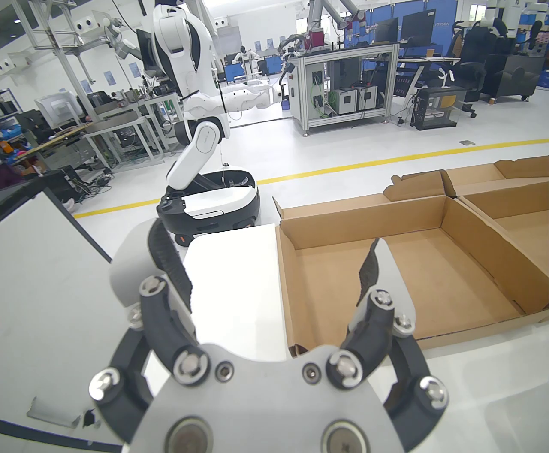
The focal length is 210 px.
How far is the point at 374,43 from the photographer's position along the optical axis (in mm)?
2547

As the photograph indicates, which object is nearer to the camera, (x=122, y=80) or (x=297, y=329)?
(x=297, y=329)

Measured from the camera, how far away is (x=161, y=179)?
2.770 m

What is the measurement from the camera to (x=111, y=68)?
3.778 m

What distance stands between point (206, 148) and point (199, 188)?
0.331 m

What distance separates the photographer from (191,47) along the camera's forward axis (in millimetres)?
919

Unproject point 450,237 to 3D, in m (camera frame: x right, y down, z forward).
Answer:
(0.334, 0.016, 0.359)

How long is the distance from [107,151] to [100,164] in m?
0.348

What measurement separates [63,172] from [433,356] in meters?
3.845

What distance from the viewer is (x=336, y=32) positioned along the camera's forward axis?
3.020m

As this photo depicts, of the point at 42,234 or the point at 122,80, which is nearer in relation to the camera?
the point at 42,234

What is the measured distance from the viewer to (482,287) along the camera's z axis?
0.278 m

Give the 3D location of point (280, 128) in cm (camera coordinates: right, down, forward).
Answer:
(21.5, -168.9, 342.8)

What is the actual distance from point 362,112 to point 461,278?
3.224 m

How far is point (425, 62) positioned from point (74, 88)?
5.257 meters

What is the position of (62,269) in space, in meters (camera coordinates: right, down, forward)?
(-0.437, 0.086, 0.410)

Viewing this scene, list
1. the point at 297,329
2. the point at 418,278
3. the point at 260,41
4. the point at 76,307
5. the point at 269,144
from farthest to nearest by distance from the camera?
the point at 260,41
the point at 269,144
the point at 76,307
the point at 418,278
the point at 297,329

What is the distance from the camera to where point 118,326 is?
50.9 centimetres

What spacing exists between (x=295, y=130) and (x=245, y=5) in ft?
10.546

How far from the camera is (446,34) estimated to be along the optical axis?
2.878m

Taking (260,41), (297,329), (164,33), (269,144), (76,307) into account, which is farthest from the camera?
(260,41)

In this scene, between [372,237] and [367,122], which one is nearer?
[372,237]

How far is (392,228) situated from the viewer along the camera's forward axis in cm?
38.7
